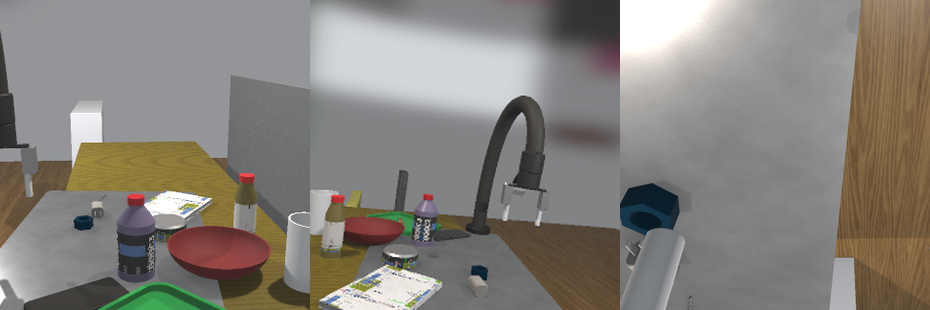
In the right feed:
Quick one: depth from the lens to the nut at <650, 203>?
0.278 m

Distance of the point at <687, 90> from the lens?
0.223 m

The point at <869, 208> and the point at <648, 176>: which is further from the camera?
The point at <869, 208>

